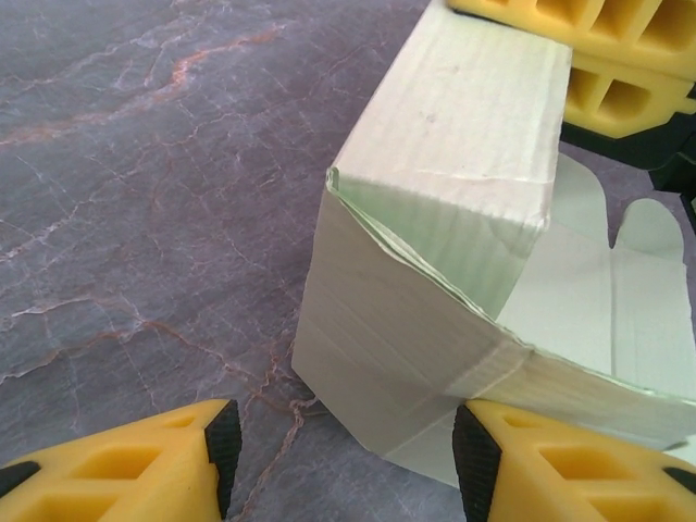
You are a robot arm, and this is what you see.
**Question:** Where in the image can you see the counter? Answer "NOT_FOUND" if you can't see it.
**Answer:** (132, 218)

